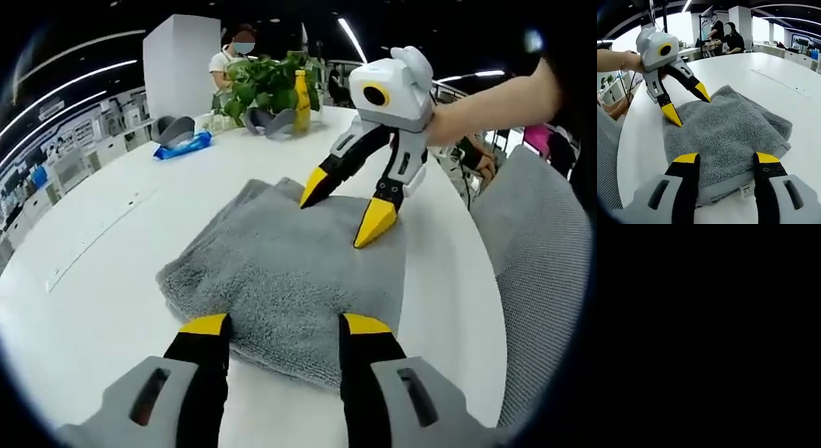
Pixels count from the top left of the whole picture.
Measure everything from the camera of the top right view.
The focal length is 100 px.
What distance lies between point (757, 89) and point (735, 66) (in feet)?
0.874

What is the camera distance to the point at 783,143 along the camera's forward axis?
0.322 feet

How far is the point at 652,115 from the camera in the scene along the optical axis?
0.245m

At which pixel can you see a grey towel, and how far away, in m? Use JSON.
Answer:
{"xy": [725, 136], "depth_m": 0.135}

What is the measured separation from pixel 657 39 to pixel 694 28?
15.748 ft

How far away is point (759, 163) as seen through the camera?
0.078m

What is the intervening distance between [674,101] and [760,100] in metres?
0.237

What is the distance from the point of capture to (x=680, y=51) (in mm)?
2097

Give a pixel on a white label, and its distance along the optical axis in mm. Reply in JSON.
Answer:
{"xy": [746, 190], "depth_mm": 86}

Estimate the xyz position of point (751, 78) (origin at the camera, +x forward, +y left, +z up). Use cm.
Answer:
(33.0, -15.2, 12.5)

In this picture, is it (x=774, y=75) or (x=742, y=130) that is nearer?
(x=742, y=130)

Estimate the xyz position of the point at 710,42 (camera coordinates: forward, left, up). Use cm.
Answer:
(169.5, 2.3, 141.8)

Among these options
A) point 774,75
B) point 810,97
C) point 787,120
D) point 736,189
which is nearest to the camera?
point 736,189

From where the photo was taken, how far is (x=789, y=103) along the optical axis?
19.6 cm

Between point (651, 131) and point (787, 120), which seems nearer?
point (787, 120)

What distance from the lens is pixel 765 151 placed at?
0.335 ft

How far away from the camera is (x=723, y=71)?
16.32 inches

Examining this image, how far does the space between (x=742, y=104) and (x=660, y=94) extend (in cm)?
15.2

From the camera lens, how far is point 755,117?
0.142 metres

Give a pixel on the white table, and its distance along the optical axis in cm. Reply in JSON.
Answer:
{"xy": [803, 122], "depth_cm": 14.3}
